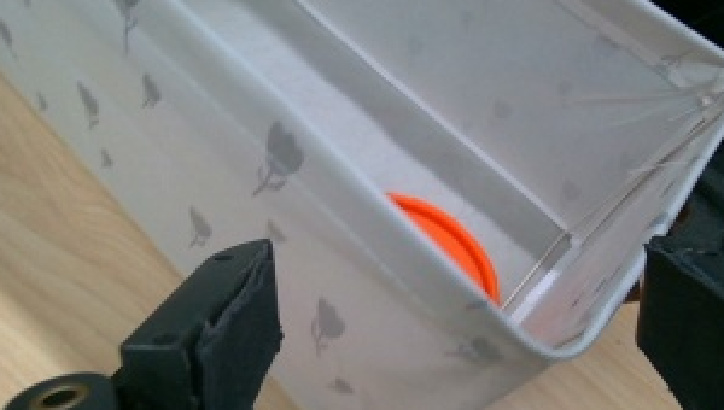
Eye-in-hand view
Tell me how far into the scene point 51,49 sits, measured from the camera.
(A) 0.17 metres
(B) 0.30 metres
B

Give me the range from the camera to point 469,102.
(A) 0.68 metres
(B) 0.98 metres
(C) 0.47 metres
C

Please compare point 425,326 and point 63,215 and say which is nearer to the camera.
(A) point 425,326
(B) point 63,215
A

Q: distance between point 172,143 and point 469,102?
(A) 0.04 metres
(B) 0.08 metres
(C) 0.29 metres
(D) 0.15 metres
C

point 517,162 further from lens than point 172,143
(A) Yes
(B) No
A

